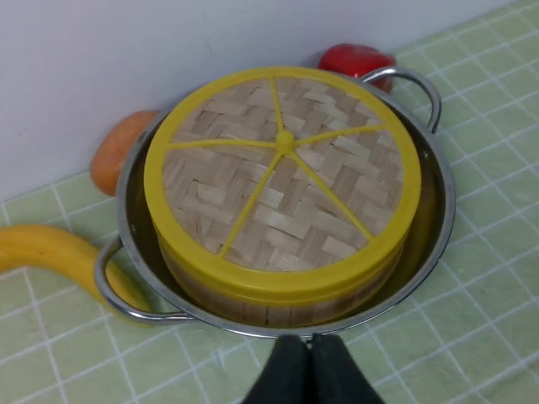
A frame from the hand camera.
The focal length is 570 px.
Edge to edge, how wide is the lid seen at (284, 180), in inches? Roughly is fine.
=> 8 in.
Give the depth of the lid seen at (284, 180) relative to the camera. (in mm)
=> 429 mm.
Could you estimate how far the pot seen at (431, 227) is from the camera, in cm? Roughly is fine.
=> 47 cm.
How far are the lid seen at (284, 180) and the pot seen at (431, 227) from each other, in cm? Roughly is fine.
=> 13 cm.
